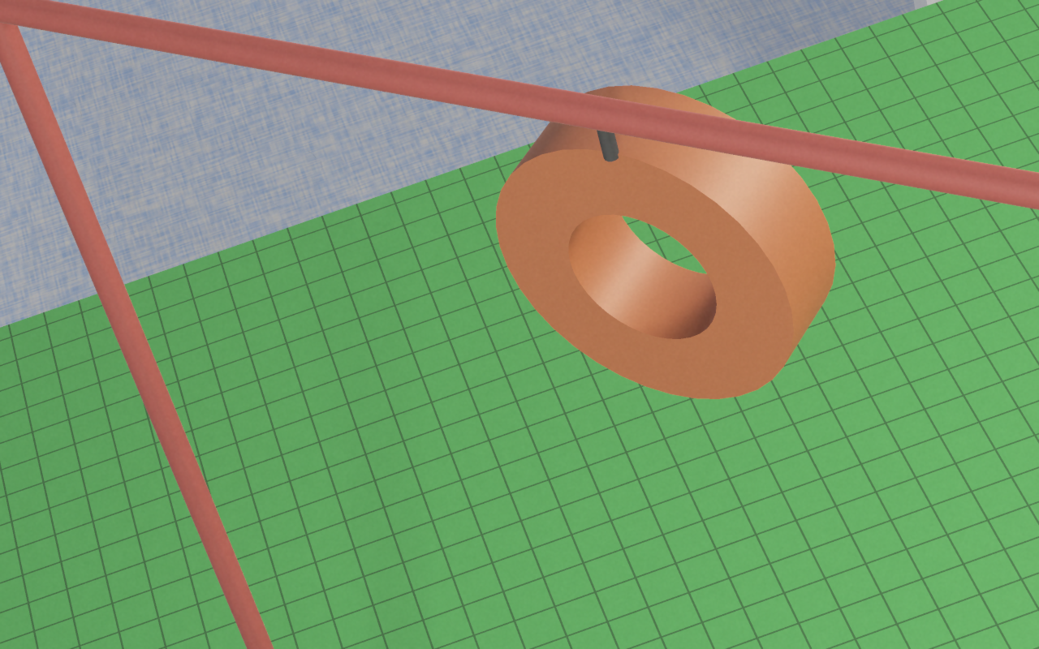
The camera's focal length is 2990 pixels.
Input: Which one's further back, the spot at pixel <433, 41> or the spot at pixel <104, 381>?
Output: The spot at pixel <433, 41>.
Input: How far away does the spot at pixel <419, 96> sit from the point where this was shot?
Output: 565 millimetres.
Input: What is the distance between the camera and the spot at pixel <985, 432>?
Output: 1066 millimetres.
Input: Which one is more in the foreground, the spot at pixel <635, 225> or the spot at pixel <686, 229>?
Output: The spot at pixel <686, 229>.
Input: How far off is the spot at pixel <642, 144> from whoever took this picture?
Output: 554 millimetres.
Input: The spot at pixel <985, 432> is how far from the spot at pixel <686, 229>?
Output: 528 millimetres.
